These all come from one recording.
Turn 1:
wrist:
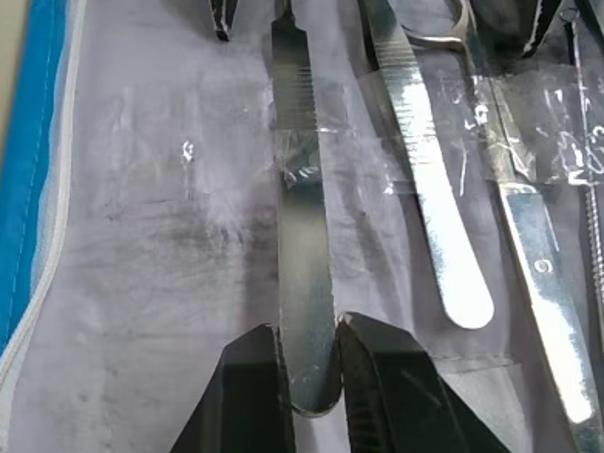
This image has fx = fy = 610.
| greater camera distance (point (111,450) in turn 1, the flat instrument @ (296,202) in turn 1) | flat instrument @ (296,202) in turn 1 |
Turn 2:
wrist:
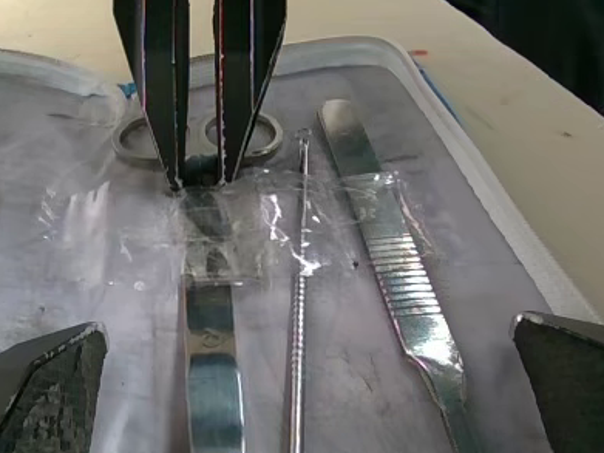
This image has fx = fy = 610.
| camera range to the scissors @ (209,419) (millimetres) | 92 |
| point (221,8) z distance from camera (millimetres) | 135 |
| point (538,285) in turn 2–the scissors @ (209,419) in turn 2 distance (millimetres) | 65 |
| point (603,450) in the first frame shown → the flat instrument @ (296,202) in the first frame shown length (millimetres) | 75 |
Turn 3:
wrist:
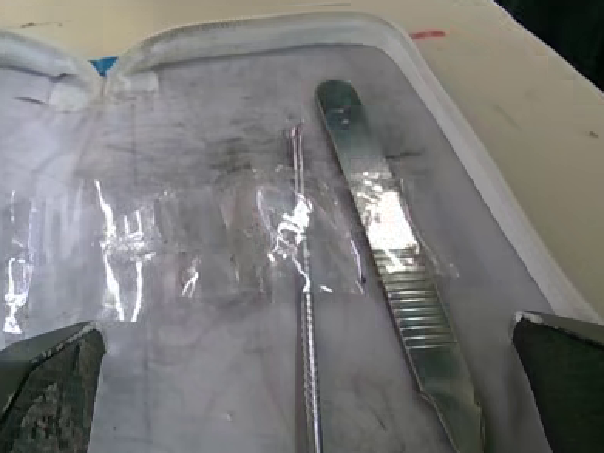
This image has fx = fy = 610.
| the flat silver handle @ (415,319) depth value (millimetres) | 109 |
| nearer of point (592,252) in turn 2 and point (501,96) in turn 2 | point (592,252) in turn 2 |
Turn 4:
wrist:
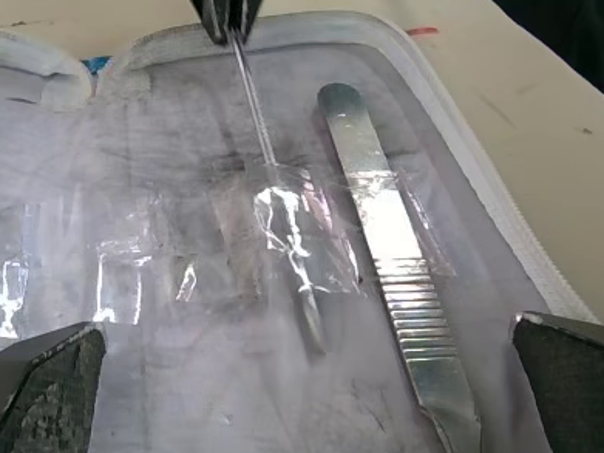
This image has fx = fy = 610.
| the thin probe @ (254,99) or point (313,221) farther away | thin probe @ (254,99) |
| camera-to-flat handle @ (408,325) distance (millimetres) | 107 |
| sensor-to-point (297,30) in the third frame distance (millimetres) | 172 |
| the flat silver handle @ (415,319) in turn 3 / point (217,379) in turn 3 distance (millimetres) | 37 |
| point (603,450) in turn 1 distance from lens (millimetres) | 114 |
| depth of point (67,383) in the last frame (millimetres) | 80 |
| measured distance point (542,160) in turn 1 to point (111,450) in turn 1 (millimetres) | 110 |
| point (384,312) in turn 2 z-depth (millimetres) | 112 |
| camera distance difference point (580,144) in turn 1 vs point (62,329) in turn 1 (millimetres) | 26 |
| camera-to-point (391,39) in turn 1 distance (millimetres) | 158 |
